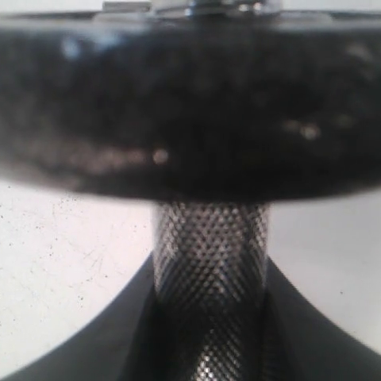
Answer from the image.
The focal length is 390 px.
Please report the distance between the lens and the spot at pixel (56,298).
around 0.182 meters
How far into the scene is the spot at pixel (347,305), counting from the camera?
around 0.157 meters
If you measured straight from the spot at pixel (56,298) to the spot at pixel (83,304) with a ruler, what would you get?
around 0.013 meters
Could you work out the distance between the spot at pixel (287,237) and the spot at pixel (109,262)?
around 0.078 meters
